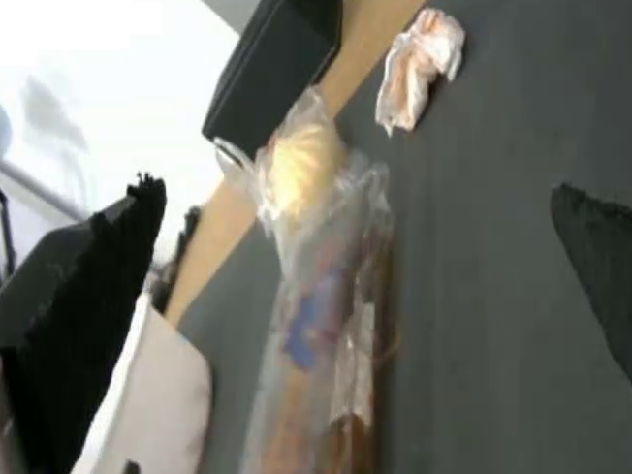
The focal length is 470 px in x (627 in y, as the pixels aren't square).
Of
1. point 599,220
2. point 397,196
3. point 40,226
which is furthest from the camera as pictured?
point 40,226

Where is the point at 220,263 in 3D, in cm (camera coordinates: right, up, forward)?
(-13.7, -2.8, 68.9)

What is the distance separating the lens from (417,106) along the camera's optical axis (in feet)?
1.110

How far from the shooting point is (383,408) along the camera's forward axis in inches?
10.58

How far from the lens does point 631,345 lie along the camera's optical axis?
0.304 ft

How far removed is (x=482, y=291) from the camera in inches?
9.33

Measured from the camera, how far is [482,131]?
0.925 feet

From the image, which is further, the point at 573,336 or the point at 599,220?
the point at 573,336

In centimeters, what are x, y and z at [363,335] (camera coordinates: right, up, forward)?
(2.8, -4.3, 28.2)

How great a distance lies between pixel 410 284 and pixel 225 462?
22.6 centimetres

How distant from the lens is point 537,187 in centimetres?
23.1

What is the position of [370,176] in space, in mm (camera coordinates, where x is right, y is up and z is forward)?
(39, 32, 332)

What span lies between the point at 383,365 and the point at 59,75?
31.65 inches

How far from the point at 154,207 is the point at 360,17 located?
0.502 m

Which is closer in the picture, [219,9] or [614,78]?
[614,78]

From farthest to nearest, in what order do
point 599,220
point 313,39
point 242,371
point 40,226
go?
point 40,226, point 313,39, point 242,371, point 599,220

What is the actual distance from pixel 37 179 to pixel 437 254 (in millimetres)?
1005

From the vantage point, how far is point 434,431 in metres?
0.233

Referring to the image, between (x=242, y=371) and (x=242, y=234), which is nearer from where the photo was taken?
(x=242, y=371)

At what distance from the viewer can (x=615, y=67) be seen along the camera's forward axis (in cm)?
21.6

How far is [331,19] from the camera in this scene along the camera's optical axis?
61.2 cm

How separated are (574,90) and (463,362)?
0.116 m

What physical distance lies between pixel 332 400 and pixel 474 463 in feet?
0.265
